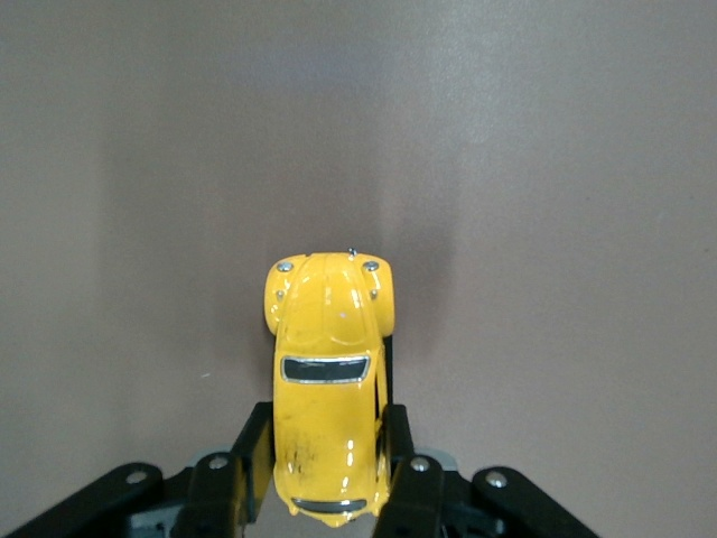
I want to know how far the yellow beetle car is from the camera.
14.4 centimeters
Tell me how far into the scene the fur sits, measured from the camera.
The camera can't see the fur from here.
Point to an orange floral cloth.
There isn't an orange floral cloth in this view.
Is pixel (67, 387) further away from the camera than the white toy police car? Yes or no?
I can't see the white toy police car here.
